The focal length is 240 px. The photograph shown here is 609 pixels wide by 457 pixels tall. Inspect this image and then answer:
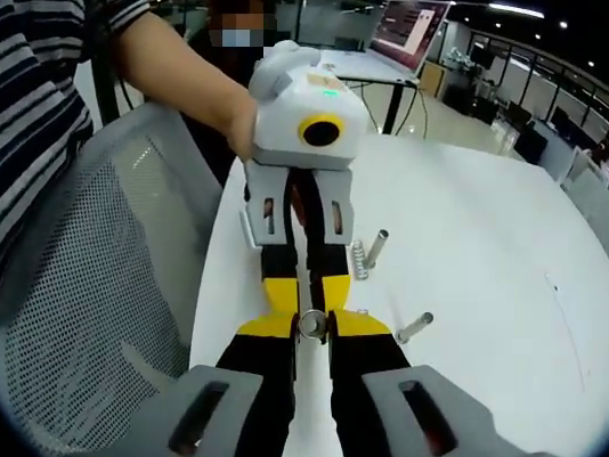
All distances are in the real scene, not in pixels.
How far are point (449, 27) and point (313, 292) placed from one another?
6213 mm

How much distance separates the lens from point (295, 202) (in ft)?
0.705

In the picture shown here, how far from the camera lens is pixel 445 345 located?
8.52 inches

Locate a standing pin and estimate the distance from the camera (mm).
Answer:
(376, 249), 259 mm

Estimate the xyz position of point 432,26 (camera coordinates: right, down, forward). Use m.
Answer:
(0.314, -0.476, 0.364)

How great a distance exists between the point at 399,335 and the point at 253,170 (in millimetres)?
214

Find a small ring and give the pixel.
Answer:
(311, 324)

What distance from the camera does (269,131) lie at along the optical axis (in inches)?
5.38

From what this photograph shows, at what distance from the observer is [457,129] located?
309.9 cm

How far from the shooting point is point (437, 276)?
0.282 meters

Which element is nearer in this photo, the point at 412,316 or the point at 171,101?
the point at 171,101

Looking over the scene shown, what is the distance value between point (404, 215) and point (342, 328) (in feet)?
1.005

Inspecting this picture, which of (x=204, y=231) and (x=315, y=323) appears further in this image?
(x=204, y=231)

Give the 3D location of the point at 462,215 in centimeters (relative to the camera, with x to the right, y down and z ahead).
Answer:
(28.7, -1.7, 37.2)

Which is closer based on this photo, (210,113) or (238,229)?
(210,113)

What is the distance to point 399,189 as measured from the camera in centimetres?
40.4

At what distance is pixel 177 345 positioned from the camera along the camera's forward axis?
0.217 metres

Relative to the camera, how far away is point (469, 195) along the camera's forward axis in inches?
16.56

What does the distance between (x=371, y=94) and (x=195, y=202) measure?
12.606 feet
